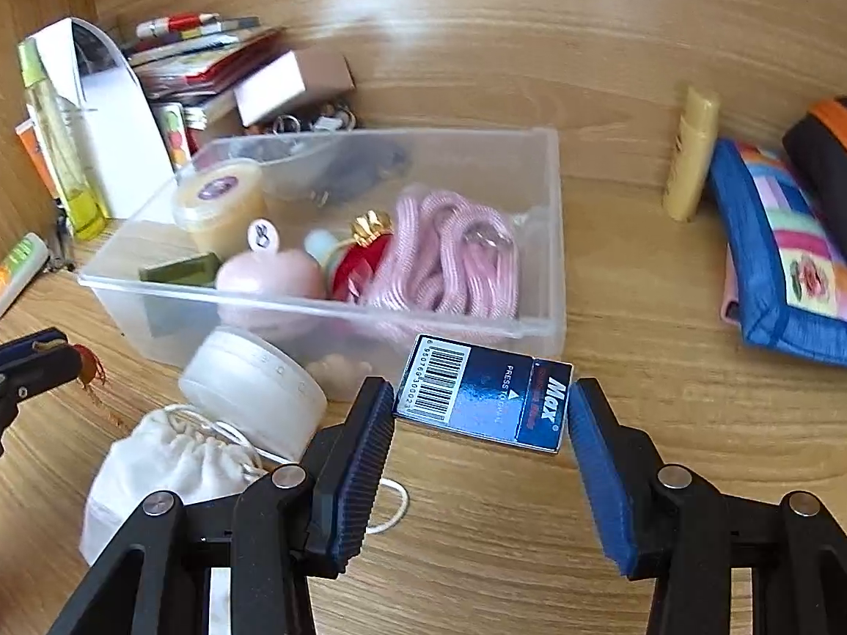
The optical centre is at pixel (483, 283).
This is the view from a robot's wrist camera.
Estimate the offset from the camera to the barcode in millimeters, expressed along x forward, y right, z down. (120, -11, 27)
